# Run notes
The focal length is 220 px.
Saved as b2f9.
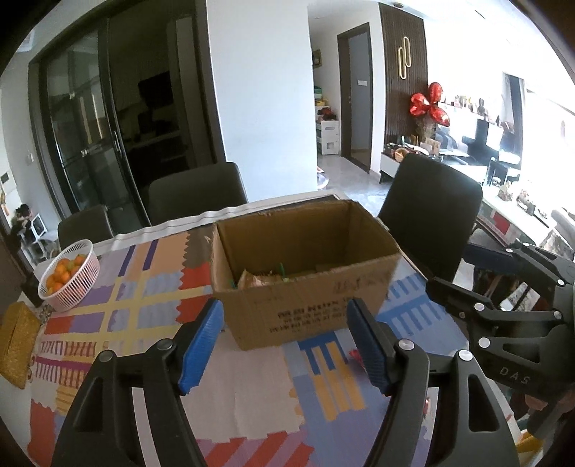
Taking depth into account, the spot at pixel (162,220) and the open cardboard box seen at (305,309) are 682 mm apart.
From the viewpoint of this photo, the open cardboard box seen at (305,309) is 265 mm away.
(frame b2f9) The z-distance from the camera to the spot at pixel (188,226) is 617 mm.
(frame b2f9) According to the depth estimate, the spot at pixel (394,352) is 69 mm from the camera.
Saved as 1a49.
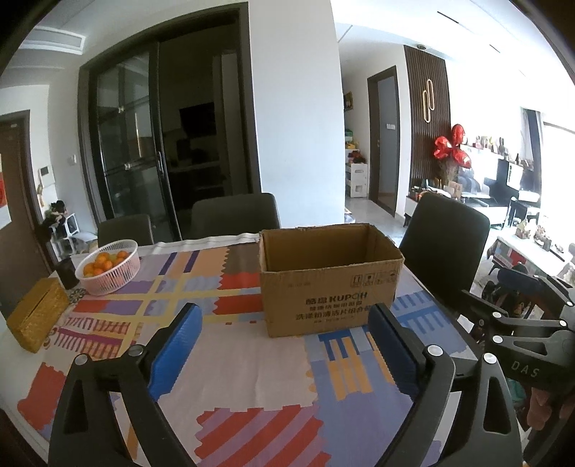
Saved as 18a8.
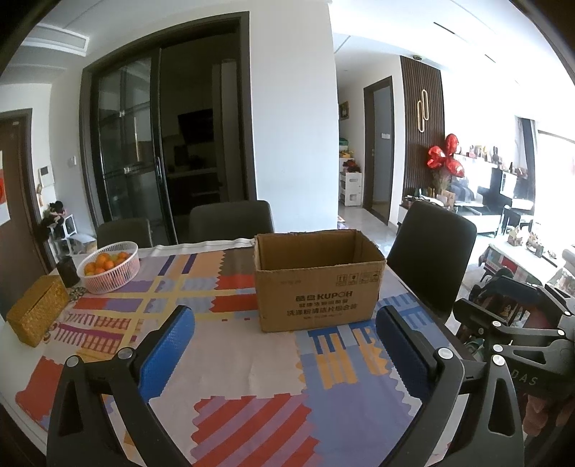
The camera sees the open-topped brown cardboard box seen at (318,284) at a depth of 362 mm.
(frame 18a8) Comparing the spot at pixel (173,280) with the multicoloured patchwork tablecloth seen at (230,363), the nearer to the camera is the multicoloured patchwork tablecloth seen at (230,363).
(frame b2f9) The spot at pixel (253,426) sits 217 mm from the camera.
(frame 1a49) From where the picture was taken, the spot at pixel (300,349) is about 352 mm away.
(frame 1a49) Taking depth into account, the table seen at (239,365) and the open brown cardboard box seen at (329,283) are 203 mm apart.
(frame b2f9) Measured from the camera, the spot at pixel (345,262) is 433 mm away.
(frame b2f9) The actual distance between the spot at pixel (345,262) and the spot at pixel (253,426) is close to 340 mm.
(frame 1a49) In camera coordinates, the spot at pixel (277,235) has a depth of 435 mm.
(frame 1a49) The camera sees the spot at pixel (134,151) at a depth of 1343 mm.
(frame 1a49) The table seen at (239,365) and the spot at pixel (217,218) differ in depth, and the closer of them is the table seen at (239,365).
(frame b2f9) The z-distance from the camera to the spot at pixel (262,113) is 1156 mm.
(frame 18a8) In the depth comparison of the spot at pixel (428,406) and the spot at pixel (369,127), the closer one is the spot at pixel (428,406).
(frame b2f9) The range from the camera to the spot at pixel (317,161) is 3171 mm.
